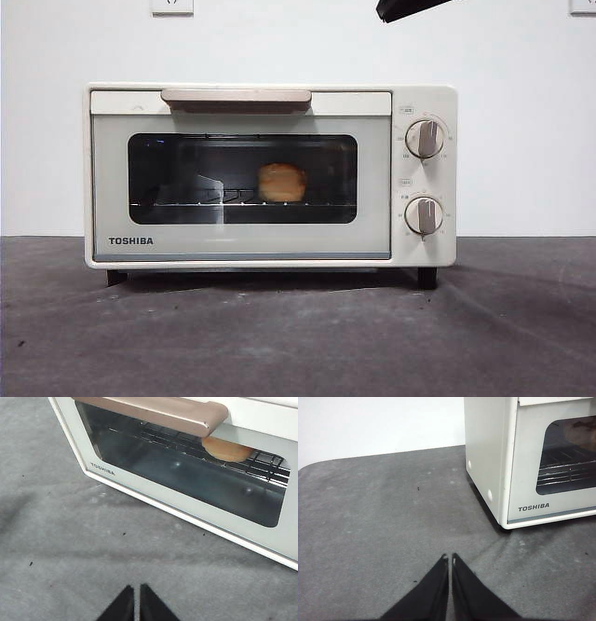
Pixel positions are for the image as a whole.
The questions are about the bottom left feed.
| the point at (x=107, y=564) distance to camera (cm) | 38 |
| lens-to-point at (x=246, y=593) distance (cm) | 33 |
| the point at (x=206, y=432)/the point at (x=93, y=593) farther from lens | point at (x=93, y=593) |
| distance from camera to the point at (x=180, y=577) (cm) | 35 |
| the point at (x=206, y=432) to the point at (x=93, y=593) dist (cm) | 23 |
| distance camera to the point at (x=79, y=567) (cm) | 38 |
| camera depth of the point at (x=92, y=606) (cm) | 35 |
